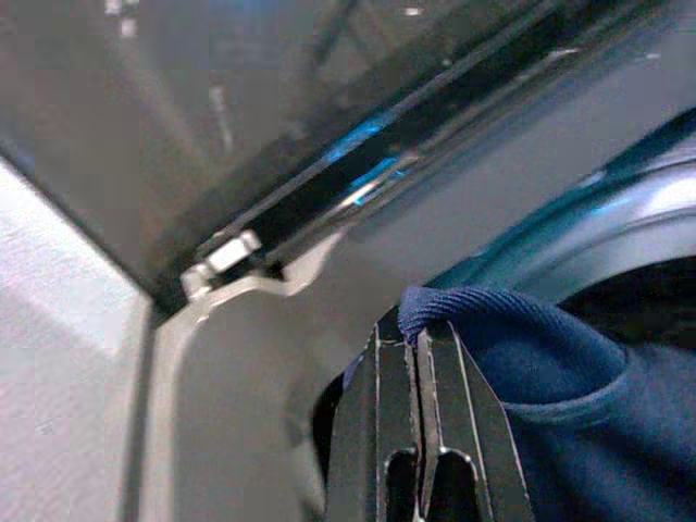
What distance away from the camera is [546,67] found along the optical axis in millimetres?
233

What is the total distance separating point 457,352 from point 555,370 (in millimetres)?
31

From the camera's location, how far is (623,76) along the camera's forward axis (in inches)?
9.17

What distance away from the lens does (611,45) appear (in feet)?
0.749

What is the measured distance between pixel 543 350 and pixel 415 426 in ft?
0.134

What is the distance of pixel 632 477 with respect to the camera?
0.342ft

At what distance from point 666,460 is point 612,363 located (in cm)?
2.9

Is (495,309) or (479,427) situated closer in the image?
(479,427)

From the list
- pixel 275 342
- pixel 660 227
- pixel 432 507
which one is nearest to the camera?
pixel 432 507

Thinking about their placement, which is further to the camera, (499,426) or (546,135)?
(546,135)

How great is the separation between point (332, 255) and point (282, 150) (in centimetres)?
6.1

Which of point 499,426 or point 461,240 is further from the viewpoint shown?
point 461,240

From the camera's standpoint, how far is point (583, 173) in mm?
266

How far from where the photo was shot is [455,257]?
0.261 m

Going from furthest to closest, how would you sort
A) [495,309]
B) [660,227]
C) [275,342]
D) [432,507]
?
1. [660,227]
2. [275,342]
3. [495,309]
4. [432,507]

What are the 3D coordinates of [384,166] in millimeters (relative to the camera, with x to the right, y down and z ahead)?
(18, -51, 242)

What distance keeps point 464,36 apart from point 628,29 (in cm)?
8.4

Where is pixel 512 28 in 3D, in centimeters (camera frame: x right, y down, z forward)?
(8.5, -12.2, 23.1)

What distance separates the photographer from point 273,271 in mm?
241

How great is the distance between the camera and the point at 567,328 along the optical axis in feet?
0.293

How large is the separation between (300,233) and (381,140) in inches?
2.61

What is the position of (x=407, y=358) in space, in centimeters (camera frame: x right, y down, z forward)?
(1.0, 1.8, 7.9)

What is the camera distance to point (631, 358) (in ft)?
0.316
